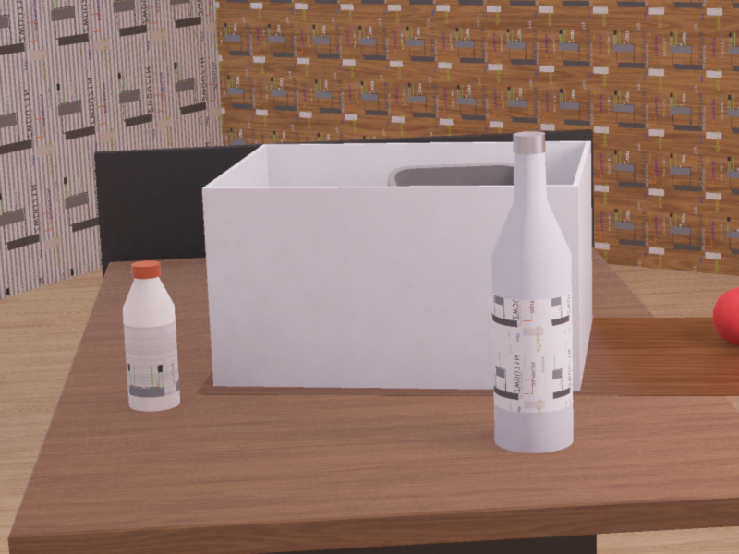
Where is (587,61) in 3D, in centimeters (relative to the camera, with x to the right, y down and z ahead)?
(65.3, -64.7, 543.0)

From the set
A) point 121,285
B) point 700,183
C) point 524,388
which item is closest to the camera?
point 524,388

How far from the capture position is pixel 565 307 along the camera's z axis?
170.8 centimetres

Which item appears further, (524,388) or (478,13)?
(478,13)

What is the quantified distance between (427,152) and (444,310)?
32.4 centimetres

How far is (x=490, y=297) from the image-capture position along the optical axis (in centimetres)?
191.2

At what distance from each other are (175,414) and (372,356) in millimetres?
222

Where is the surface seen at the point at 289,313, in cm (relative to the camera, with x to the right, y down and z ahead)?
(-8.6, 3.9, 195.2)

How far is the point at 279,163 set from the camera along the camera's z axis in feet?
7.286

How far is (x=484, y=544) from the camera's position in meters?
2.766

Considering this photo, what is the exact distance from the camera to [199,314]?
2307 mm

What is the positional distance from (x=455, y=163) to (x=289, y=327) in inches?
13.95

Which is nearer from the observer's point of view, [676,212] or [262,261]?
[262,261]

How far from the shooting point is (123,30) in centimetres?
572.4

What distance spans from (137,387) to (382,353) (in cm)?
26.4

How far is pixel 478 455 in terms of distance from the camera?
1723 mm

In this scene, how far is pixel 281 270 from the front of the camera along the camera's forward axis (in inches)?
76.49
